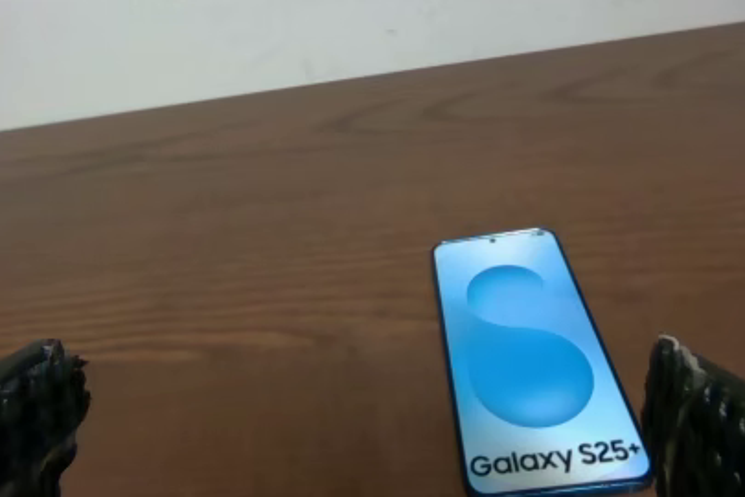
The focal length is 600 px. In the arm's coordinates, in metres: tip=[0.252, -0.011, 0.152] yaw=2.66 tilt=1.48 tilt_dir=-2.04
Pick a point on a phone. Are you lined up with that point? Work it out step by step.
Phone: pixel (550, 437)
Going straight down, the gripper lands: below the picture
Gap right in the picture ≈ 0.053 m
Gap up in the picture ≈ 0.090 m
Picture right, in the arm's axes = (cos(yaw), sin(yaw)) = (cos(2.66), sin(2.66)) = (-0.886, 0.463)
Picture up, in the arm's axes = (-sin(yaw), cos(yaw)) = (-0.463, -0.886)
Move = gap right × picture right + gap up × picture up = 0.053 × (-0.886, 0.463) + 0.090 × (-0.463, -0.886) = (-0.089, -0.055) m
Goal = tip + move = (0.252, -0.011) + (-0.089, -0.055) = (0.163, -0.066) m
Length of the move = √((-0.089)² + (-0.055)²) = 0.105 m
Lined up (within 0.02 m)? 0.105 ≥ 0.02, so no
